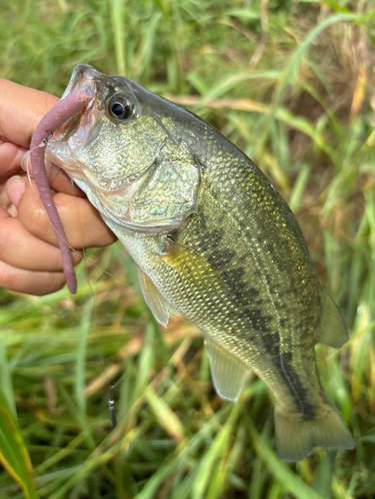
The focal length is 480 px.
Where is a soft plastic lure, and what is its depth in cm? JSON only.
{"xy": [40, 169], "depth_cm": 19.6}
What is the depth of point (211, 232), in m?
0.209
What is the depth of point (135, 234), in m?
0.217
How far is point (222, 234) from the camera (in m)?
0.209
